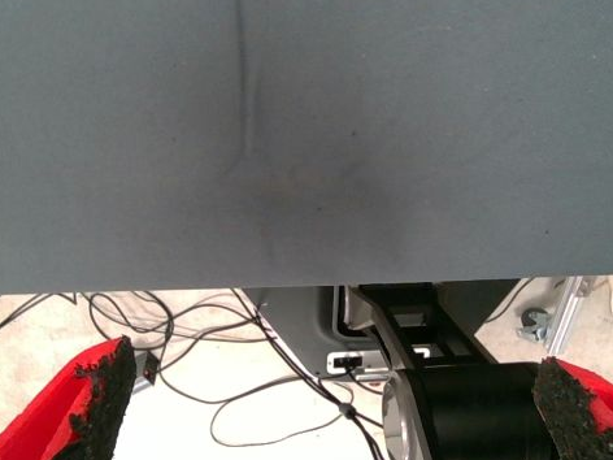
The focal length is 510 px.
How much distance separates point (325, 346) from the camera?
1.001 m

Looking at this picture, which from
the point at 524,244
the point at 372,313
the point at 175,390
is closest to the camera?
the point at 524,244

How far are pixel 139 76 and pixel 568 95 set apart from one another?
0.584 ft

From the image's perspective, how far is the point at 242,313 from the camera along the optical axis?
1.331 metres

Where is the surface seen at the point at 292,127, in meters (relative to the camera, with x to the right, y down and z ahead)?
(-0.006, -0.043, 0.214)

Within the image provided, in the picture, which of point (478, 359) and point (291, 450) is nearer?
point (478, 359)

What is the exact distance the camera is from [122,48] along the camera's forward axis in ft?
0.631

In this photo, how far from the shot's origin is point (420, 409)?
508mm

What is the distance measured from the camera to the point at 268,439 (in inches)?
62.02

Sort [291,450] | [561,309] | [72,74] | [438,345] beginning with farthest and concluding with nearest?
[291,450] > [561,309] > [438,345] > [72,74]

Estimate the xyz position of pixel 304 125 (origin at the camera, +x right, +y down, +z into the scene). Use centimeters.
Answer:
(-0.1, -4.4, 21.4)

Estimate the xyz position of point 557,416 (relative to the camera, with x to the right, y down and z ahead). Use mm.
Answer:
(45, 33, 90)

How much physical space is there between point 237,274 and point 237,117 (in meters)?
0.078

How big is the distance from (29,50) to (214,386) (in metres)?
1.373

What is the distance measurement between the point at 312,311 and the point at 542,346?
2.651 ft

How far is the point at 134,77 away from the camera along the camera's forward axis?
0.649 feet

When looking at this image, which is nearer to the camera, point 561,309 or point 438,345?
point 438,345

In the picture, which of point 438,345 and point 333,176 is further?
point 438,345

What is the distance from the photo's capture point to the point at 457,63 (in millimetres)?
207

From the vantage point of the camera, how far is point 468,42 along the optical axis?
20.4cm

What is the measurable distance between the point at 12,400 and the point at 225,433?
2.055ft

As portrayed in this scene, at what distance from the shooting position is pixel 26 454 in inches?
2.61

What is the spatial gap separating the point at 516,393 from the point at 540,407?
0.487 meters
